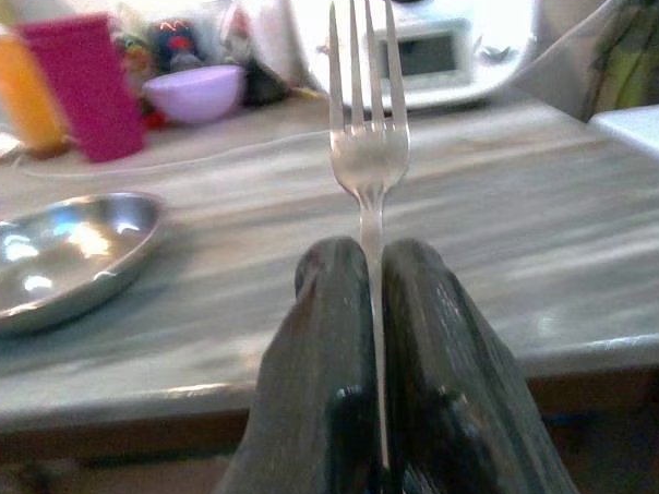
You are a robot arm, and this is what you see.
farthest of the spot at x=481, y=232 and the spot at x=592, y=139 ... The spot at x=592, y=139
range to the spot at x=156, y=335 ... 0.244 meters
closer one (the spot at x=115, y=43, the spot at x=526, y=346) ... The spot at x=526, y=346
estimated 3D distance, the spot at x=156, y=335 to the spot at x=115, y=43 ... 0.439 meters
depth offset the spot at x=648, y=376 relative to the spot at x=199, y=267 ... -0.085 meters
